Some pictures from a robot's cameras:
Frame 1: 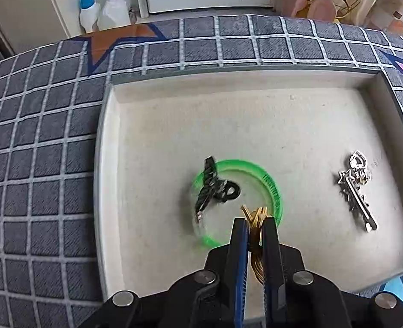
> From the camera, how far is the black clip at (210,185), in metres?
0.203
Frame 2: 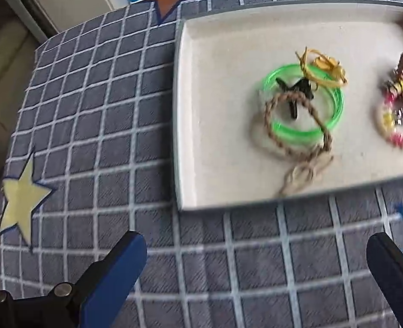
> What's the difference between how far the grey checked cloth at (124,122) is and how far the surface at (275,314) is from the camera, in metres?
0.101
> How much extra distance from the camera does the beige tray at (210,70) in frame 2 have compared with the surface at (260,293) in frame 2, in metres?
0.085
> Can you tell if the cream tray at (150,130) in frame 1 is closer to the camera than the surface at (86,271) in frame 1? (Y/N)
N
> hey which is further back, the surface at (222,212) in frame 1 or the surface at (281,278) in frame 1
surface at (222,212) in frame 1
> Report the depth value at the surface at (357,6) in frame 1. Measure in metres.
0.861
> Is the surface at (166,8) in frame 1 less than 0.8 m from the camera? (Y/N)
N
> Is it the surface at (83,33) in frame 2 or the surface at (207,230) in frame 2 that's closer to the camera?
surface at (207,230) in frame 2
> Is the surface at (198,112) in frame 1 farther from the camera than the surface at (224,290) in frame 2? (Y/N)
Y
